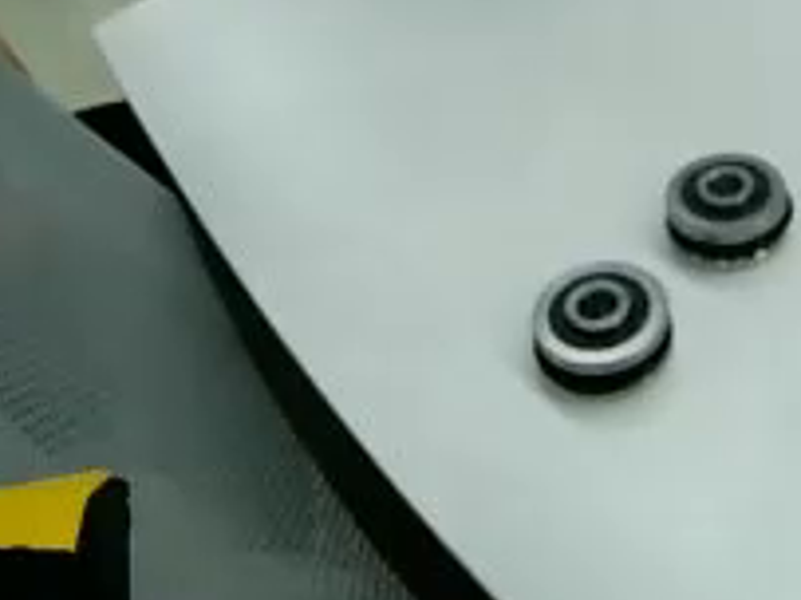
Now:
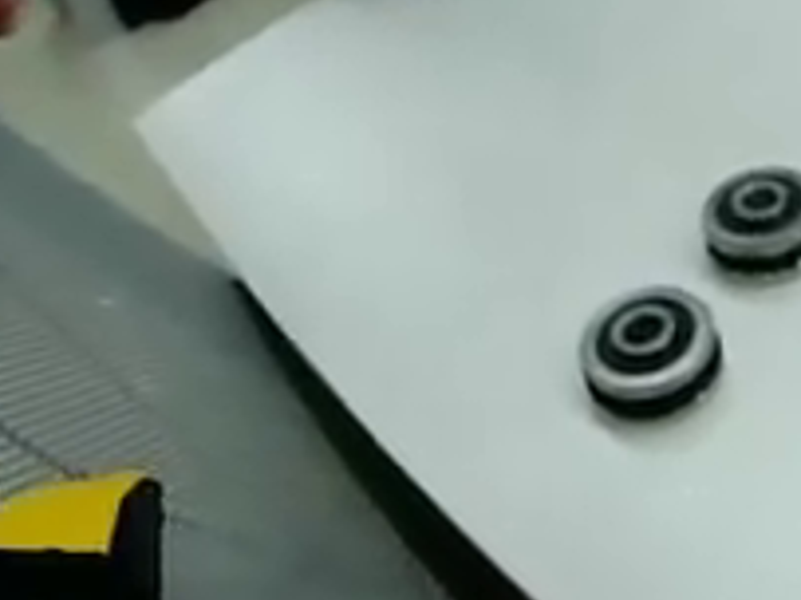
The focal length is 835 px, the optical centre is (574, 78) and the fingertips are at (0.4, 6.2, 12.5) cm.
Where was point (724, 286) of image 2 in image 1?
[681, 268]
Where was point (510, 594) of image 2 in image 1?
[439, 554]
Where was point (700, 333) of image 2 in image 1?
[654, 314]
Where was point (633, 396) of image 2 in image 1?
[581, 371]
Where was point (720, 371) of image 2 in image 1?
[671, 354]
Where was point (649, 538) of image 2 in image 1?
[589, 517]
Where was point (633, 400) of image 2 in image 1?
[581, 375]
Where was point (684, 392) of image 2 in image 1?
[633, 372]
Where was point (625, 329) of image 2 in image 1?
[578, 302]
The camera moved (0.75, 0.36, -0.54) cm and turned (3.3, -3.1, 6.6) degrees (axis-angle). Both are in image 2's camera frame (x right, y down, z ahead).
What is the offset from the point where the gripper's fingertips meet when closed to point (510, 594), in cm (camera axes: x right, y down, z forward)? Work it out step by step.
Match in image 1: (439, 554)
Lens distortion: too large to triangulate
Estimated depth ≈ 20.6 cm
Right of the camera ≈ -1.8 cm
Down from the camera ≈ 14.8 cm
Offset = (right, down, depth) - fingertips = (-1.8, 14.8, 20.6) - (0.4, 6.2, 12.5) = (-2.2, 8.6, 8.1) cm
Between the fingers? no
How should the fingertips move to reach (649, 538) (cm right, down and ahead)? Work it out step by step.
Match in image 1: (589, 517)
Lens distortion: too large to triangulate
Estimated depth ≈ 19.9 cm
Right of the camera ≈ 2.0 cm
Down from the camera ≈ 12.3 cm
Offset = (right, down, depth) - fingertips = (2.0, 12.3, 19.9) - (0.4, 6.2, 12.5) = (1.6, 6.1, 7.4) cm
Between the fingers? no
